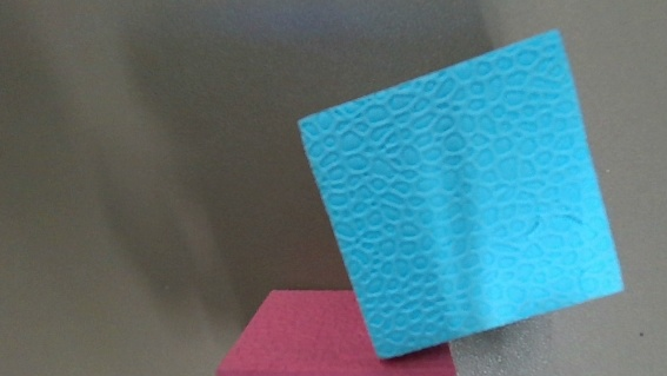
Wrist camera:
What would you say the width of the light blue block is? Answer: approx. 5.7 centimetres
